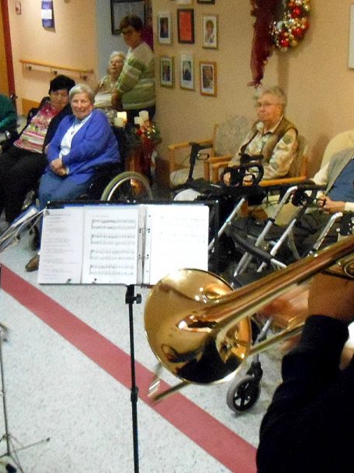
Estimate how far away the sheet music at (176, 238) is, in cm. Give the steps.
Edge pixels: (152, 204), (152, 284)
Real size ≈ 26.8 cm
Apparent size = 284 - 204 = 80 px
Focal length ≈ 690 px
Depth = focal length · real size / apparent size = 690 · 26.8 / 80 = 231.2 cm
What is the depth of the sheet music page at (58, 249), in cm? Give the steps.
Edge pixels: (64, 205), (62, 284)
Real size ≈ 26.9 cm
Apparent size = √((64 - 62)² + (284 - 205)²) = 79 px
Depth = focal length · real size / apparent size = 690 · 26.9 / 79 = 234.9 cm
